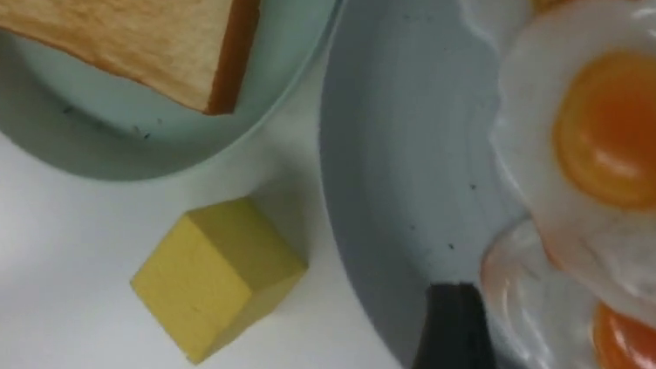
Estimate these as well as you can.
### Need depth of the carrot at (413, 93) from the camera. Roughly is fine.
Not in the image

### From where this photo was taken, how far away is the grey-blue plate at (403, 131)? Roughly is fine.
25 cm

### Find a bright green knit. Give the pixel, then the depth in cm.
Bright green knit not visible

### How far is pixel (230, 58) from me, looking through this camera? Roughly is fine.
27 cm

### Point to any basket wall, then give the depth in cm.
Not in view

